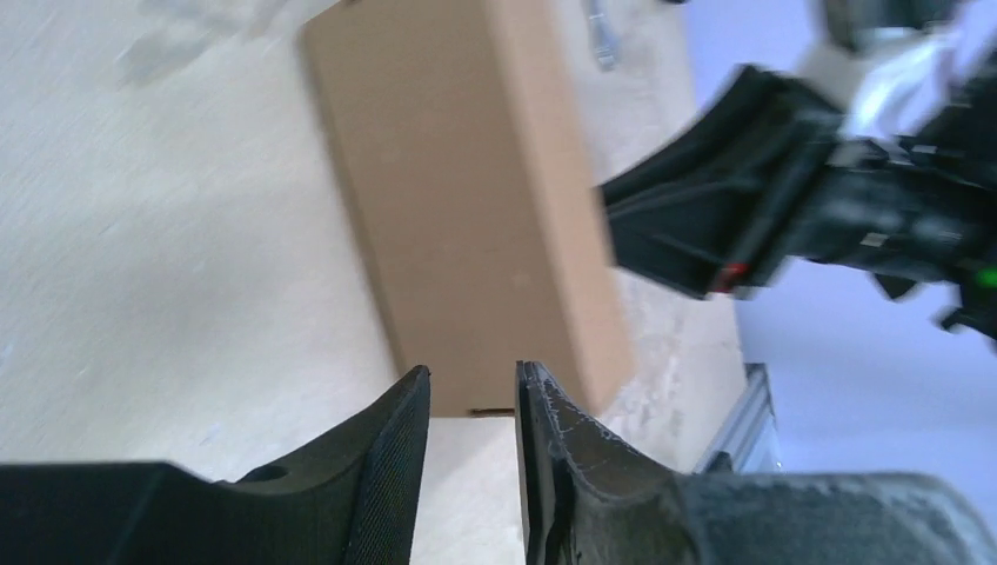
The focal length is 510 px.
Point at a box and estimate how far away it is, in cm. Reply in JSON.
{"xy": [445, 93], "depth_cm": 18.7}
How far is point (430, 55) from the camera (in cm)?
18.5
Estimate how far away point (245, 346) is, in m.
0.191
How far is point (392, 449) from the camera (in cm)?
8.9
